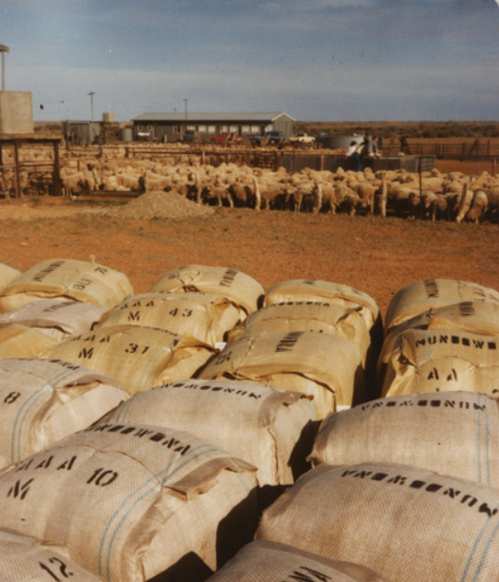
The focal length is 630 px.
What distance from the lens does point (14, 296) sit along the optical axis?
6.04m

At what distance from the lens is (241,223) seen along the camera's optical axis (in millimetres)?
16672

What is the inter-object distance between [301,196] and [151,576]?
17051 mm

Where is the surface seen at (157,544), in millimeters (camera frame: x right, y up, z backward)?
(-369, -1014, -2523)

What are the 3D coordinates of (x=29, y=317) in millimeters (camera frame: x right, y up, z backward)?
(-1836, -219, -5270)

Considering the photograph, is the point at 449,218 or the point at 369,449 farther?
the point at 449,218

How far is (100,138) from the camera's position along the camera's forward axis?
54312 mm

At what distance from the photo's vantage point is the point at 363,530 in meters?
2.47

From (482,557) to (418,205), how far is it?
15985 mm

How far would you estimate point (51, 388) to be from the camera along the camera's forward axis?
12.1 ft

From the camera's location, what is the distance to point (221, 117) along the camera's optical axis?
7800 centimetres

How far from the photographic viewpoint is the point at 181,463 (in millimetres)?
2795

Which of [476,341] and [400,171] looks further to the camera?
[400,171]

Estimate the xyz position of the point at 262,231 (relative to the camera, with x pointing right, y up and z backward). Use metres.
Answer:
(0.33, 1.46, -15.45)

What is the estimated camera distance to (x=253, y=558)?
2217 millimetres

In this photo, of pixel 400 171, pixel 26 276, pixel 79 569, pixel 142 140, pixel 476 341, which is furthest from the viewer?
pixel 142 140

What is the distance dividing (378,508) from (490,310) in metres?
2.76

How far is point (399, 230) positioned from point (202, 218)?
216 inches

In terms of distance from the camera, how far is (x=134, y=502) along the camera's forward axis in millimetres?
2605

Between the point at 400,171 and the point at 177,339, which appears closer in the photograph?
the point at 177,339

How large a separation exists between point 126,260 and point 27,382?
27.5 feet

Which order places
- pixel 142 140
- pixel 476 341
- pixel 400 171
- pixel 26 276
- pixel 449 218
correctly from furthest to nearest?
pixel 142 140 > pixel 400 171 > pixel 449 218 > pixel 26 276 > pixel 476 341

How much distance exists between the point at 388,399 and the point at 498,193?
14.8 metres
